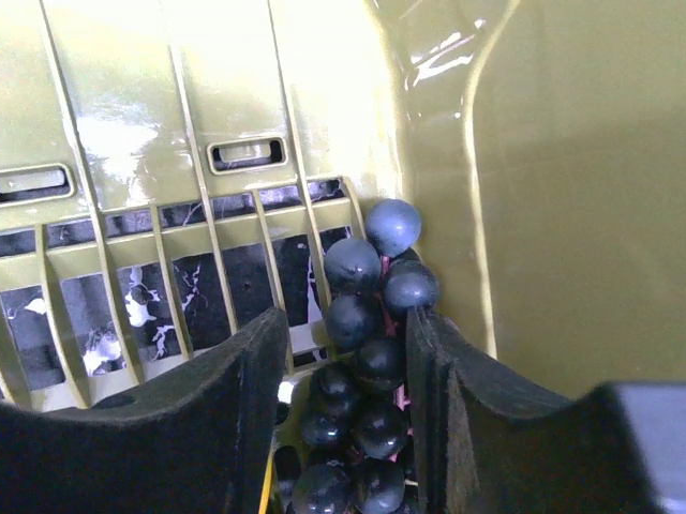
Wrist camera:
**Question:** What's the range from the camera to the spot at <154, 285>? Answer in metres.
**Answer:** 0.151

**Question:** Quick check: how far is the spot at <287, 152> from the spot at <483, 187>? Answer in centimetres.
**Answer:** 6.6

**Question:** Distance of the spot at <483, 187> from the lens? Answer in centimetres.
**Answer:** 13.1

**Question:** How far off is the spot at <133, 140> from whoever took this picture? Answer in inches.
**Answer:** 5.7

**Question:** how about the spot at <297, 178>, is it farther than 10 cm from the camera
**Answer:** Yes.

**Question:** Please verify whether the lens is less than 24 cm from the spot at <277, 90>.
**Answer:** Yes.

